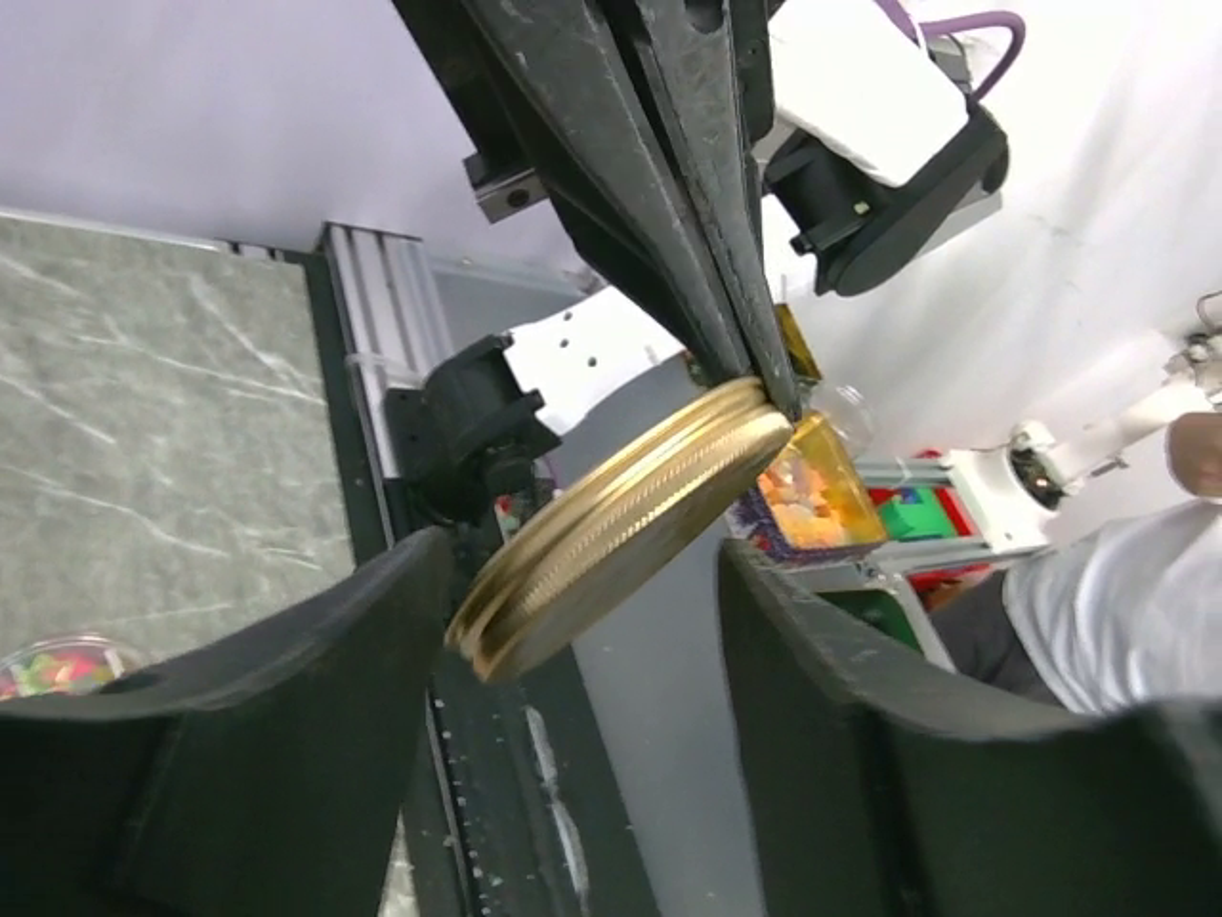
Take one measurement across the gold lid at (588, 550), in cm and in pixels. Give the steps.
True span: about 7.0 cm
Edges: (464, 652), (768, 403)
Span in pixels = sqrt((768 - 464)^2 + (652 - 403)^2) = 393 px
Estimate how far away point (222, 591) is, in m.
0.458
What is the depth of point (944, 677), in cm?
8.1
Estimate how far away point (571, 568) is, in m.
0.120
